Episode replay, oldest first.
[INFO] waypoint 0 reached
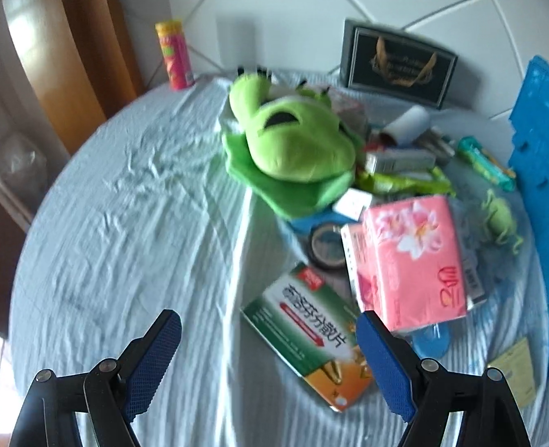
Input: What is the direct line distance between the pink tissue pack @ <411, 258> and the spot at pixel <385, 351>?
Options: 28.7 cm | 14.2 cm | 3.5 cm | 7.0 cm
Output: 14.2 cm
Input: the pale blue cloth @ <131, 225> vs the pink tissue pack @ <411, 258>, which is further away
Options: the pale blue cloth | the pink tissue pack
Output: the pale blue cloth
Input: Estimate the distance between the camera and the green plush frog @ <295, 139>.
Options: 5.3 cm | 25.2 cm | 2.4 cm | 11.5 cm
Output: 25.2 cm
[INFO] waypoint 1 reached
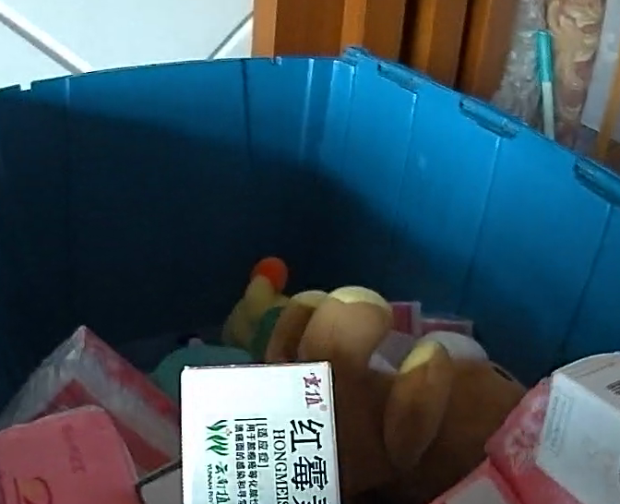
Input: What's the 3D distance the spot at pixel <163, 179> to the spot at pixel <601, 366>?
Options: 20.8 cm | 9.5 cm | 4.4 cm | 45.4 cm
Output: 45.4 cm
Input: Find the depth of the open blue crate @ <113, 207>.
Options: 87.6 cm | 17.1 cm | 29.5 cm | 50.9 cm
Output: 50.9 cm
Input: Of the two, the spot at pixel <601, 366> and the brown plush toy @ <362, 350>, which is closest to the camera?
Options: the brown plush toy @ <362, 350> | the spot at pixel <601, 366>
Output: the spot at pixel <601, 366>
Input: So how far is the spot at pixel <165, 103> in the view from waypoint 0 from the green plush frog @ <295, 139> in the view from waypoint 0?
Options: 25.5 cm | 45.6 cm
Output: 45.6 cm
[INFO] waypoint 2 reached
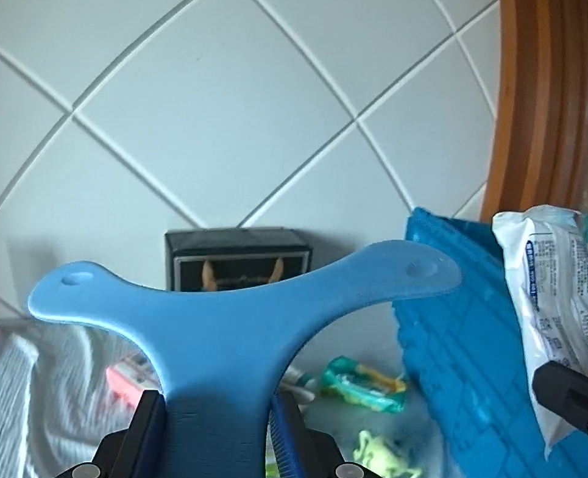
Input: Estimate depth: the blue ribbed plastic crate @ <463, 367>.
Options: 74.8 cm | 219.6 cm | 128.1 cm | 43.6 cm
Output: 43.6 cm
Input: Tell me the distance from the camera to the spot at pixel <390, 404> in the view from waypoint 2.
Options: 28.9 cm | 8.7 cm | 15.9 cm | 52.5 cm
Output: 52.5 cm
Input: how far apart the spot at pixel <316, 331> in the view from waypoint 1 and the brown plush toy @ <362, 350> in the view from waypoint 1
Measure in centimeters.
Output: 2.1 cm
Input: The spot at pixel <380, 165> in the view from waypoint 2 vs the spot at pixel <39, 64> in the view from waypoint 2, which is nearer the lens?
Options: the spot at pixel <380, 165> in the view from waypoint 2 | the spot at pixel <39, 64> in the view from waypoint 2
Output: the spot at pixel <39, 64> in the view from waypoint 2
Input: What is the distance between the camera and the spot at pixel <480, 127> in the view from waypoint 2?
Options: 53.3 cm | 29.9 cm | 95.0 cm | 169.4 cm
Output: 95.0 cm
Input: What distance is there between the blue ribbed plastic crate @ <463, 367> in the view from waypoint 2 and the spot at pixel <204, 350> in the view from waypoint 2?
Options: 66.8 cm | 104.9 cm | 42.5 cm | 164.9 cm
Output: 42.5 cm
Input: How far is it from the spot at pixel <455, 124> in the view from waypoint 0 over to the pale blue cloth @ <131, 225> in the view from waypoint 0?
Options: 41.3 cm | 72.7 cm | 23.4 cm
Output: 72.7 cm
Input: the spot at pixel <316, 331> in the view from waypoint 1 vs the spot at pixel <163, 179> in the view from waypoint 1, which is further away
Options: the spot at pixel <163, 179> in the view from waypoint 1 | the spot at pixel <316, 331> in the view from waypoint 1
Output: the spot at pixel <163, 179> in the view from waypoint 1
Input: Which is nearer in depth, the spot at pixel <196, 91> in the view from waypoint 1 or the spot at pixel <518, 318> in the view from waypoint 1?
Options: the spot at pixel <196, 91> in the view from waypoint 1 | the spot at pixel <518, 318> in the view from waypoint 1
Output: the spot at pixel <518, 318> in the view from waypoint 1
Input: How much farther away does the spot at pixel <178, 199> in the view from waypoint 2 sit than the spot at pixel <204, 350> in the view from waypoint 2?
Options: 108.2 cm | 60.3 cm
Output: 60.3 cm
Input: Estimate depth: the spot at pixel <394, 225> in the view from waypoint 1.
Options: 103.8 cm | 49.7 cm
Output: 49.7 cm
